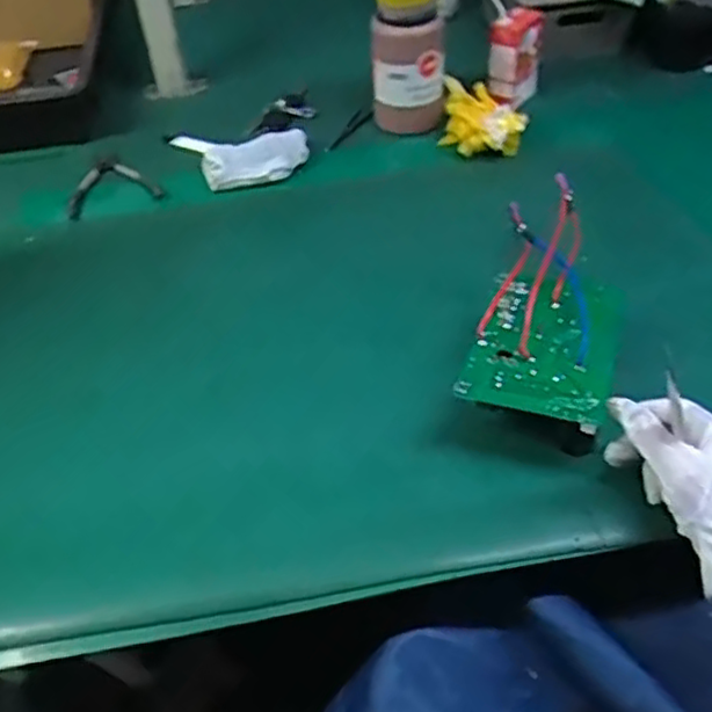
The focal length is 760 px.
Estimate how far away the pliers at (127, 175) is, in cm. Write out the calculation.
Edges: (67, 214), (165, 190)
Real size across the line of sight ≈ 11.9 cm
Size in pixels = sqrt((165 - 67)^2 + (214 - 190)^2) = 101 px
Depth = focal length * real size / size in pixels = 760 * 11.9 / 101 = 89.5 cm
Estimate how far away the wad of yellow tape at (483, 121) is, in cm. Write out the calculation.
Edges: (446, 119), (528, 119)
Real size across the line of sight ≈ 9.9 cm
Size in pixels = 528 - 446 = 82 px
Depth = focal length * real size / size in pixels = 760 * 9.9 / 82 = 91.8 cm
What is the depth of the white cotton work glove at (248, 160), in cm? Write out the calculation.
Edges: (171, 146), (307, 137)
Real size across the line of sight ≈ 16.6 cm
Size in pixels = sqrt((307 - 171)^2 + (146 - 137)^2) = 136 px
Depth = focal length * real size / size in pixels = 760 * 16.6 / 136 = 92.8 cm
